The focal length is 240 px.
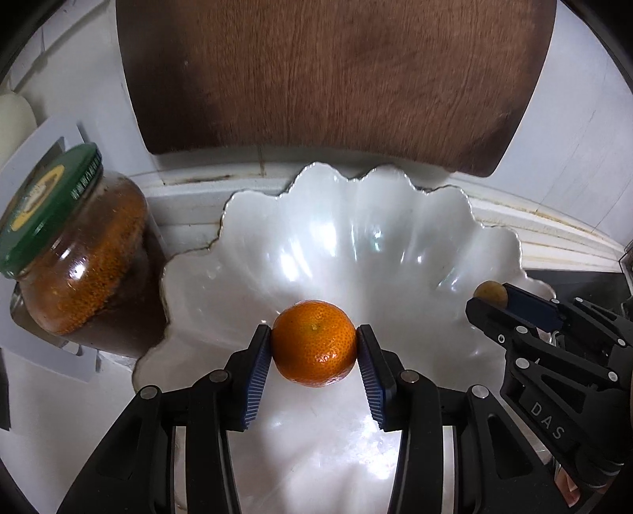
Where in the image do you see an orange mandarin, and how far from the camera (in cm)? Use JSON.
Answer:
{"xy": [315, 343], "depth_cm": 10.0}

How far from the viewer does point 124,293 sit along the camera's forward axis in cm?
9.2

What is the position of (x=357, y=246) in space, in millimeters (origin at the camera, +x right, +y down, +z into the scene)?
(36, -19, 198)

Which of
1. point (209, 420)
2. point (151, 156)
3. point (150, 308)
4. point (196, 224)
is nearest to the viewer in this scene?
point (209, 420)

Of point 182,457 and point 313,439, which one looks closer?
point 182,457

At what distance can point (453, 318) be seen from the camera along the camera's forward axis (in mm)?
177

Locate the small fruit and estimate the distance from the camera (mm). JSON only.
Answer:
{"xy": [489, 291], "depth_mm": 125}

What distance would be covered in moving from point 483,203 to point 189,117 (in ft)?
0.92

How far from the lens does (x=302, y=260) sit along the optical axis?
7.15 inches

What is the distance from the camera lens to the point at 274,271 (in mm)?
170

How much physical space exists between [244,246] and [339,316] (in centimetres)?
7.9

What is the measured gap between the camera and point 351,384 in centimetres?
15.3

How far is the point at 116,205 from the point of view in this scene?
0.281ft

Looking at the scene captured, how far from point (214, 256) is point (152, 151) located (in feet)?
0.32

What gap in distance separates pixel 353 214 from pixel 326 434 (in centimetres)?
16.3

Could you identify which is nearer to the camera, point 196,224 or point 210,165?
point 210,165

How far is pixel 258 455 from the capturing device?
11.2cm

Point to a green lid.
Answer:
(61, 201)

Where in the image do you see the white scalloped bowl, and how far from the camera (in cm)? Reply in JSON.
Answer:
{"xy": [356, 222], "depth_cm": 19.2}

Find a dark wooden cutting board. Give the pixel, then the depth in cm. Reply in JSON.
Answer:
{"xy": [328, 79], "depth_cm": 10.4}

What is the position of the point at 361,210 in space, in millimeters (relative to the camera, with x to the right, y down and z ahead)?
(38, -47, 189)

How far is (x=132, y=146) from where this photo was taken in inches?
6.05
